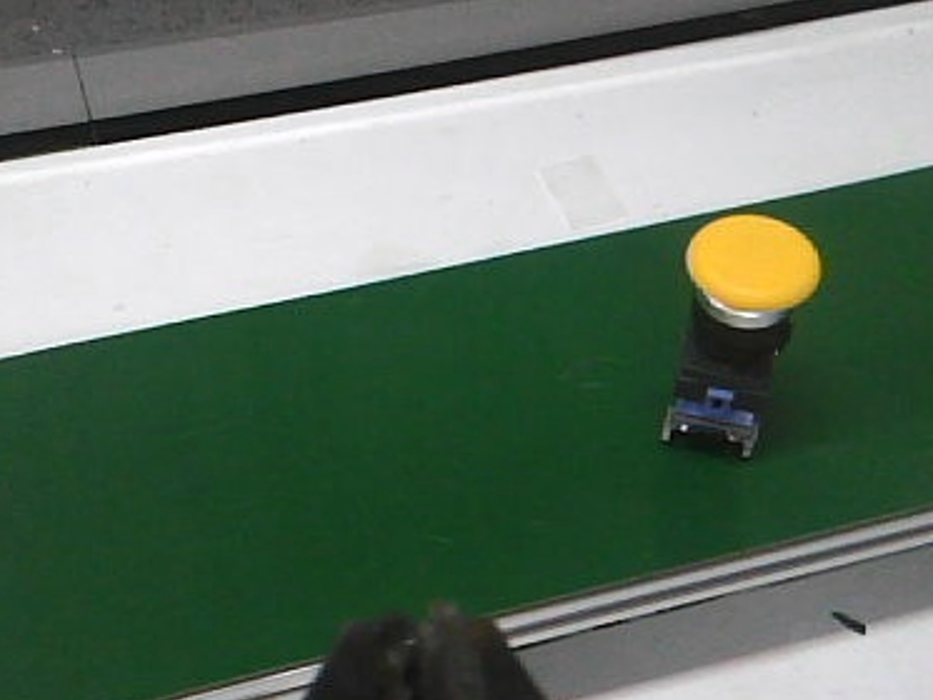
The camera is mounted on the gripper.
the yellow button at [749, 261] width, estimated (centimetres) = 4
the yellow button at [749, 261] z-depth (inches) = 14
